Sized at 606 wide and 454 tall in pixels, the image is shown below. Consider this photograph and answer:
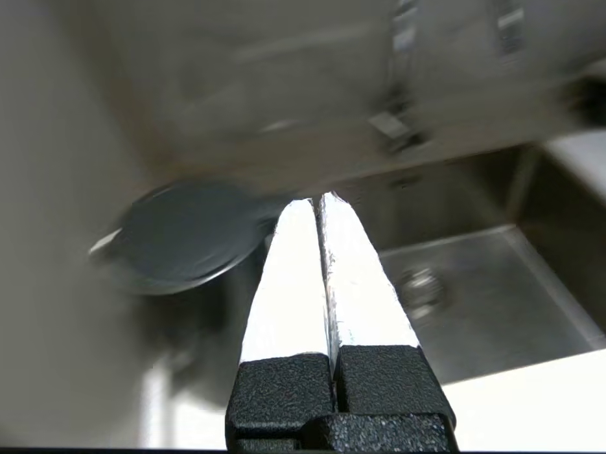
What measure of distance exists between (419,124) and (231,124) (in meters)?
0.339

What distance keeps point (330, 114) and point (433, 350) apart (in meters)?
0.446

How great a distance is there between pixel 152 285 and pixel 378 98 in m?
0.548

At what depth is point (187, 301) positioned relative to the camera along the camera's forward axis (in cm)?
31.0

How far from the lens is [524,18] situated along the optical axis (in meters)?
0.703

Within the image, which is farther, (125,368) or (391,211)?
(391,211)

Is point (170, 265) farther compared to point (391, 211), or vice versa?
point (391, 211)

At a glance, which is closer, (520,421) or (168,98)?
(520,421)

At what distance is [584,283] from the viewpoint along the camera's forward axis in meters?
0.702

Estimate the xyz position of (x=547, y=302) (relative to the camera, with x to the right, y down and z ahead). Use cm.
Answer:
(43.1, 13.4, 75.3)

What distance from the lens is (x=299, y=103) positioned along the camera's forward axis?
0.713 meters

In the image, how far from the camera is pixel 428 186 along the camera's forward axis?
776 mm

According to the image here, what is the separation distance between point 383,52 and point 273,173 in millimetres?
267

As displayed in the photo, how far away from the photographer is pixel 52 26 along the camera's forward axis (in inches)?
17.58

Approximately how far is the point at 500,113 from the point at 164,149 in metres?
0.612

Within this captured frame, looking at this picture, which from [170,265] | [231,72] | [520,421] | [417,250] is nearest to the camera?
[170,265]

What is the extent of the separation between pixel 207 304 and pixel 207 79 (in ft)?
1.479

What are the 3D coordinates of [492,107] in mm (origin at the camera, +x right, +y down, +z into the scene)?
(350, -221, 794)

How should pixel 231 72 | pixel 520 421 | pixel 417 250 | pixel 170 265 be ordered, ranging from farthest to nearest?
pixel 417 250 → pixel 231 72 → pixel 520 421 → pixel 170 265

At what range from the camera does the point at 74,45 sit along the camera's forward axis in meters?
0.493

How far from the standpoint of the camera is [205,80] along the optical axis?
0.651m

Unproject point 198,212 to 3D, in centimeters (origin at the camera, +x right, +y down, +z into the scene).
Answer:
(-8.9, -1.2, 35.2)

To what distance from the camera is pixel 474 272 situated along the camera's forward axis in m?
0.814
